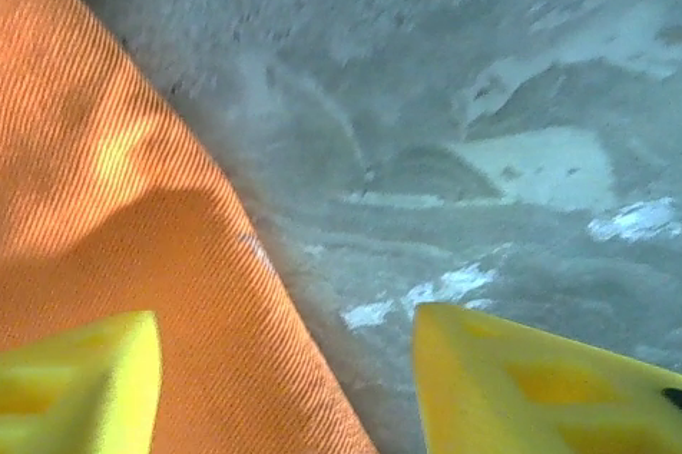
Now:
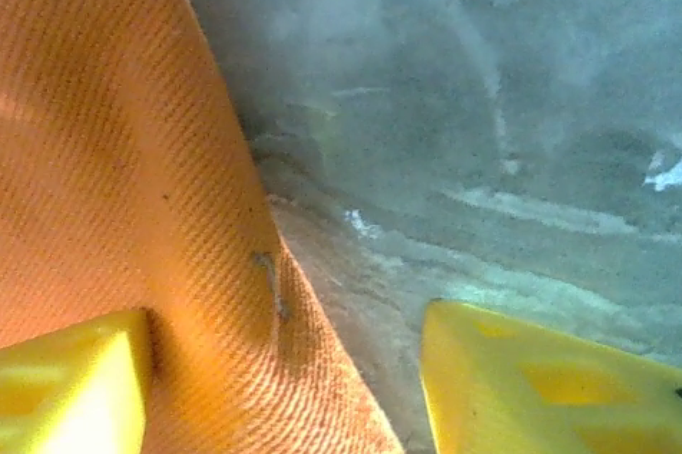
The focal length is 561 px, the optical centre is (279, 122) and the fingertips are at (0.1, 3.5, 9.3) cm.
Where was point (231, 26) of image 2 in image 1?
[204, 117]
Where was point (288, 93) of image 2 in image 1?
[241, 152]
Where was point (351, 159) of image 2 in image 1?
[282, 186]
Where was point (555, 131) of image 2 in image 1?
[387, 151]
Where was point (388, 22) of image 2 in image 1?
[288, 104]
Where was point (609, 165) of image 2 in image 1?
[419, 165]
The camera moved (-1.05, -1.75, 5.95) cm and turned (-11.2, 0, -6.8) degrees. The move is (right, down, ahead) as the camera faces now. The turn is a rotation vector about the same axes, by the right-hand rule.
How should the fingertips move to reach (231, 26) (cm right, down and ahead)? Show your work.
In image 1: (204, 117)
Lens distortion: small
Corrected for the turn = (204, 117) rotated by (11.2, 0, 6.8) degrees = (210, -3)
Parallax in y = -3 − 26 = -29 px
Pixels from centre = -3 − 122 = -125 px
Depth = (focal length × move down − pixels from centre × move ahead) ÷ parallax = (561 × (-1.75) − (-125) × 5.95) ÷ (-29) = (-981.75 − (-743.75)) ÷ (-29) = -238 ÷ (-29) = 8.2 cm
Right of the camera = (x − centre x) × depth ÷ focal length = (231 − 279) × 8.2 ÷ 561 = -0.7 cm
Down from the camera = (y − centre y) × depth ÷ focal length = (26 − 122) × 8.2 ÷ 561 = -1.4 cm
From the fingertips = (right, down, depth) − fingertips = (-0.7, -1.4, 8.2) − (0.1, 3.5, 9.3) = (-0.8, -4.9, -1.1) cm
Between the fingers? no
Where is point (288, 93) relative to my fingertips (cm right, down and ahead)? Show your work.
In image 1: (241, 152)
Lens distortion: small
Corrected for the turn = (241, 152) rotated by (11.2, 0, 6.8) degrees = (244, 37)
Parallax in y = 37 − 93 = -56 px
Pixels from centre = 37 − 122 = -85 px
Depth = (focal length × move down − pixels from centre × move ahead) ÷ parallax = (561 × (-1.75) − (-85) × 5.95) ÷ (-56) = (-981.75 − (-505.75)) ÷ (-56) = -476 ÷ (-56) = 8.5 cm
Right of the camera = (x − centre x) × depth ÷ focal length = (288 − 279) × 8.5 ÷ 561 = 0.1 cm
Down from the camera = (y − centre y) × depth ÷ focal length = (93 − 122) × 8.5 ÷ 561 = -0.4 cm
From the fingertips = (right, down, depth) − fingertips = (0.1, -0.4, 8.5) − (0.1, 3.5, 9.3) = (0.0, -3.9, -0.8) cm
Between the fingers? no
